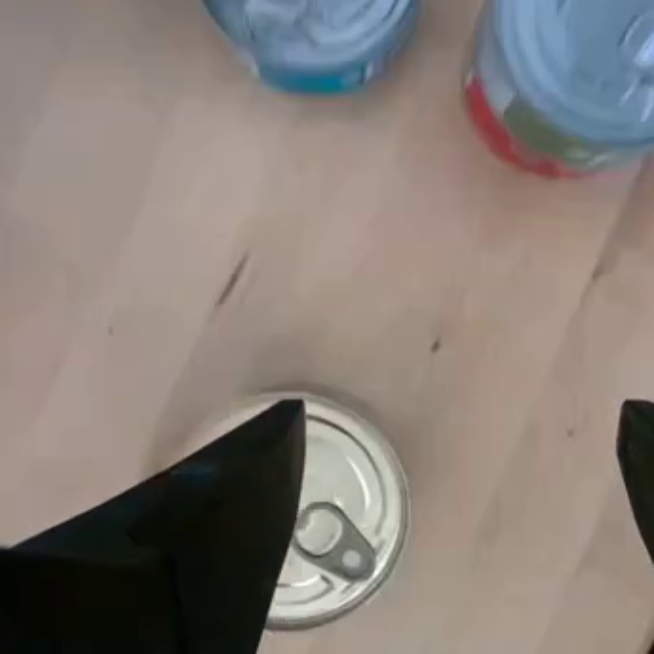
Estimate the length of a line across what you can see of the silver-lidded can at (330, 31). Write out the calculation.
Physical size ≈ 6.8 cm
Endpoints: (225, 31), (409, 31)
Apparent size = 409 - 225 = 184 px
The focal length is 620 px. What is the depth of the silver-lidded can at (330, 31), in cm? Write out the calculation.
Distance = focal length · physical size / apparent size = 620 · 6.8 / 184 = 22.9 cm
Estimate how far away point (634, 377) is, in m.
0.27
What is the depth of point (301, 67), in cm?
22.7
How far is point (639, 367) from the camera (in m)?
0.27
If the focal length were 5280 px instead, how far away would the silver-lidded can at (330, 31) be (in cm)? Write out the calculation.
Distance = focal length · physical size / apparent size = 5280 · 6.8 / 184 = 195.1 cm
